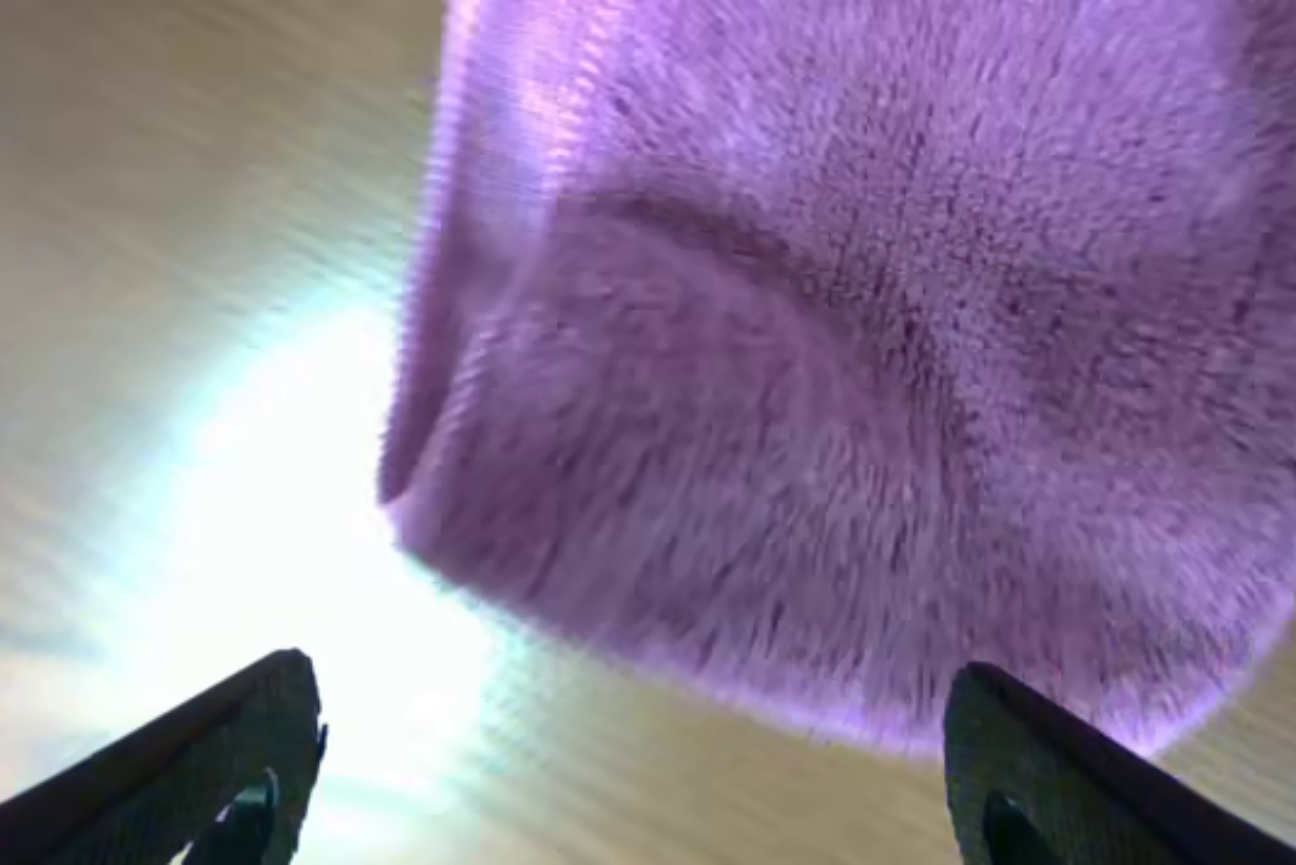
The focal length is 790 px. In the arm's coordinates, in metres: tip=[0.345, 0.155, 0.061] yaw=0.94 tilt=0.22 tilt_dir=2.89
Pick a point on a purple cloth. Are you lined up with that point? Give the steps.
Purple cloth: pixel (907, 367)
Where the gripper would land: (644, 608)
Gap right in the picture ≈ 0.043 m
Gap up in the picture ≈ 0.038 m
Picture right, in the arm's axes = (cos(yaw), sin(yaw)) = (cos(0.94), sin(0.94)) = (0.590, 0.808)
Picture up, in the arm's axes = (-sin(yaw), cos(yaw)) = (-0.808, 0.590)
Move = gap right · picture right + gap up · picture up = 0.043 · (0.590, 0.808) + 0.038 · (-0.808, 0.590) = (-0.005, 0.057) m
New position = tip + move = (0.345, 0.155) + (-0.005, 0.057) = (0.340, 0.212) m
Length of the move = √((-0.005)² + 0.057²) = 0.057 m
Lined up (within 0.02 m)? 0.057 ≥ 0.02, so no
